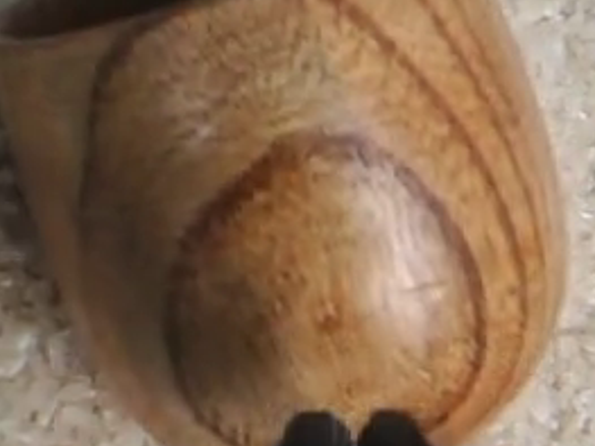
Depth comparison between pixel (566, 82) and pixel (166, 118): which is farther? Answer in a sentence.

In terms of distance to the camera, between pixel (566, 82) and pixel (166, 118) the larger belongs to pixel (566, 82).

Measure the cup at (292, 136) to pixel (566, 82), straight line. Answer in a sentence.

Measured point to point, the cup at (292, 136) and pixel (566, 82) are 103 mm apart.

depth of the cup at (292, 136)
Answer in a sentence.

In this image, the depth of the cup at (292, 136) is roughly 129 mm.

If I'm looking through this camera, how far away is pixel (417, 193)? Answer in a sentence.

The z-distance from the camera to pixel (417, 193) is 135 mm.

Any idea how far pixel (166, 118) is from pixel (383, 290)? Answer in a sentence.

The distance from pixel (166, 118) to pixel (383, 290) is 33 mm.

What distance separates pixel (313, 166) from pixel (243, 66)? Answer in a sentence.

The Euclidean distance from pixel (313, 166) to pixel (243, 66) measures 14 mm.

